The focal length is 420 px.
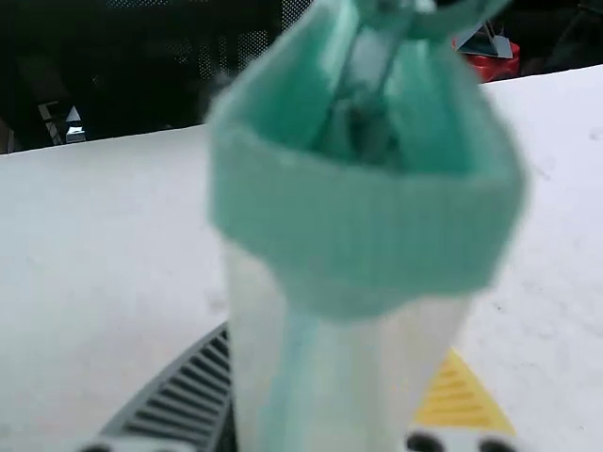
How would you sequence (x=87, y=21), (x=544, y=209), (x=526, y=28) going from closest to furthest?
(x=544, y=209)
(x=87, y=21)
(x=526, y=28)

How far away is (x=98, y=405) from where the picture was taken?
233mm

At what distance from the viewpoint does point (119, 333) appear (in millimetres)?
267

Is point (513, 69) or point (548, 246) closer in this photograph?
point (548, 246)

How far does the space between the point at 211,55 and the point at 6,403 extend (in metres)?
0.451

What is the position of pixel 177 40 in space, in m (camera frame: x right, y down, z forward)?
(-0.150, -0.224, 0.519)

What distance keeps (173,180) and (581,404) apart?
1.120ft

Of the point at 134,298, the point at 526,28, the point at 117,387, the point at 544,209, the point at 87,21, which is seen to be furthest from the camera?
the point at 526,28

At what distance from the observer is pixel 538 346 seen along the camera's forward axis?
265 mm

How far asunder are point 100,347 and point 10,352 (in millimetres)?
53

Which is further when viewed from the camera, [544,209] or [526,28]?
[526,28]

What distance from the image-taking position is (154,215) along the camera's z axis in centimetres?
35.1

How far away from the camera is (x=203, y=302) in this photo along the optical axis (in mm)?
285

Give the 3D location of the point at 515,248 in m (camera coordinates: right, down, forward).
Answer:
(0.166, 0.018, 0.329)

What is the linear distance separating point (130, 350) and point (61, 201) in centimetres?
17.4

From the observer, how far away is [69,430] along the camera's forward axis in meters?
0.222

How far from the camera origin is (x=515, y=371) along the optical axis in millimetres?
252

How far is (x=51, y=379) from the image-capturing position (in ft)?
0.799

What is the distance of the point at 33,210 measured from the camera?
1.157ft

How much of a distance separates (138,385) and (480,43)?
1.557 m

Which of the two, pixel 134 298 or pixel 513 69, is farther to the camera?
pixel 513 69

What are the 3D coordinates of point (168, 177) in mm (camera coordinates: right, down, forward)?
(-122, -44, 390)

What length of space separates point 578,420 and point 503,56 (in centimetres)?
141.9
